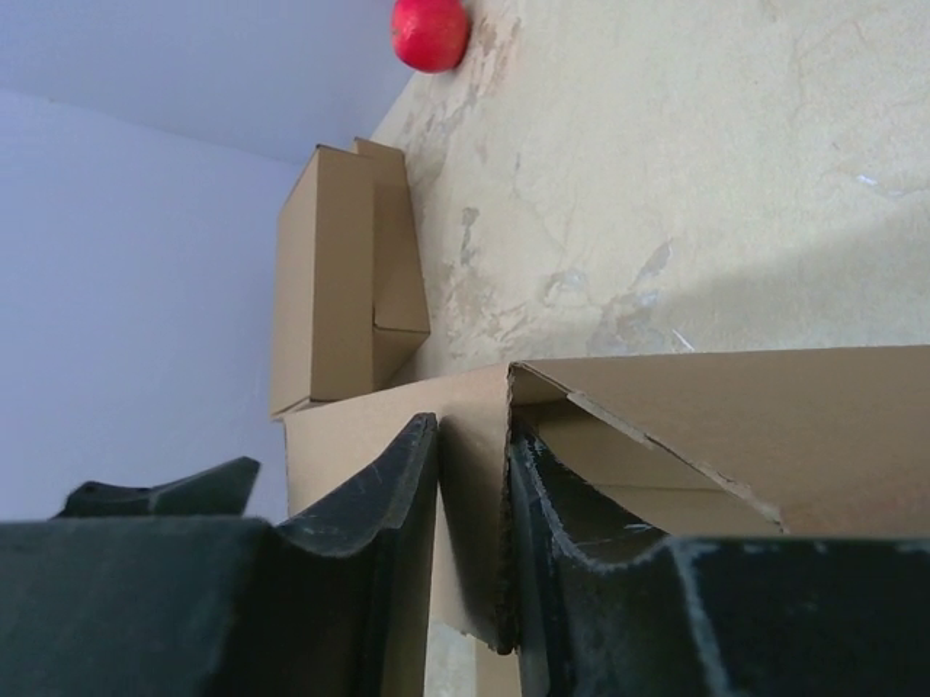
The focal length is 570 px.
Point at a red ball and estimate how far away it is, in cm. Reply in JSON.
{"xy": [430, 29], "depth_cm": 54.5}
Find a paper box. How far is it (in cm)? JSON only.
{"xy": [773, 442], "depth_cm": 9.8}
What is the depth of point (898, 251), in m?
0.23
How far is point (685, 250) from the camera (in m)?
0.32
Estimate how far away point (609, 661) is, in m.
0.04
